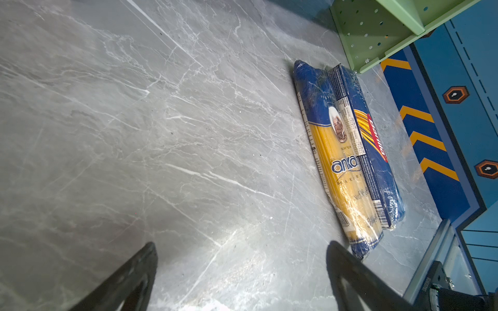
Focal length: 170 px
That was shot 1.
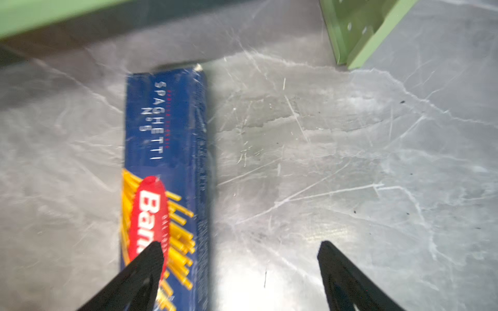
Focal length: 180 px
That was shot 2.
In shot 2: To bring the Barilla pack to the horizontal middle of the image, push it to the right.
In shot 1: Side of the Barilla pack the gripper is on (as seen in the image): left
